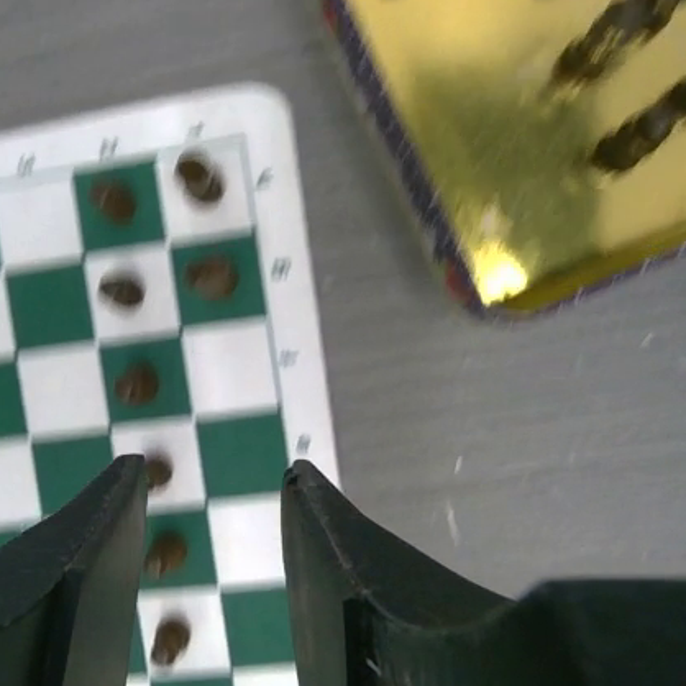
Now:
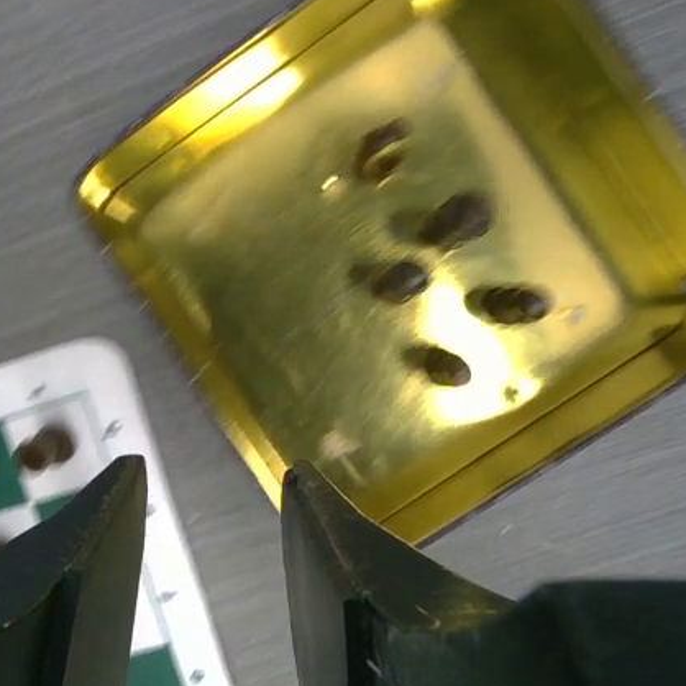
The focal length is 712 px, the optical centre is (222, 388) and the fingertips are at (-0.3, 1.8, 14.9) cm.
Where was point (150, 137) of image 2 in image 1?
out of view
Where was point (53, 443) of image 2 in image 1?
[203, 183]
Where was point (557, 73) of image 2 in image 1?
out of view
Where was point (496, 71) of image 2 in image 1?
out of view
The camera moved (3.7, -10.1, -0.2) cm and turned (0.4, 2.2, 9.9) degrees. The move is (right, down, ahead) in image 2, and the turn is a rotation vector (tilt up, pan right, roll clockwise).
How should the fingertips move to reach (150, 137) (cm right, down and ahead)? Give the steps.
In image 1: out of view, so can't triangulate
Depth ≈ 24.5 cm
Right of the camera = (x - centre x) × depth / focal length = (150 - 222) × 24.5 / 712 = -2.5 cm
Down from the camera = (y - centre y) × depth / focal length = (137 - 388) × 24.5 / 712 = -8.6 cm
Offset = (right, down, depth) - fingertips = (-2.5, -8.6, 24.5) - (-0.3, 1.8, 14.9) = (-2.2, -10.4, 9.6) cm
Between the fingers? no
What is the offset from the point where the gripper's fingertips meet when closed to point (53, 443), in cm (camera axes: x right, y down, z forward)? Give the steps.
In image 1: (203, 183)
Lens distortion: small
With the camera's turn undone = (203, 183) rotated by (-0.4, -2.2, -9.9) degrees = (141, 196)
Parallax in y = 196 - 443 = -247 px
Pixels from centre = 196 - 388 = -192 px
Depth = (focal length × move down - pixels from centre × move ahead) / parallax = (712 × (-10.1) - (-192) × (-0.2)) / (-247) = (-7191.2 - 38.4) / (-247) = -7229.6 / (-247) = 29.3 cm
Right of the camera = (x - centre x) × depth / focal length = (53 - 222) × 29.3 / 712 = -7.0 cm
Down from the camera = (y - centre y) × depth / focal length = (443 - 388) × 29.3 / 712 = 2.3 cm
Offset = (right, down, depth) - fingertips = (-7.0, 2.3, 29.3) - (-0.3, 1.8, 14.9) = (-6.7, 0.5, 14.4) cm
Between the fingers? no
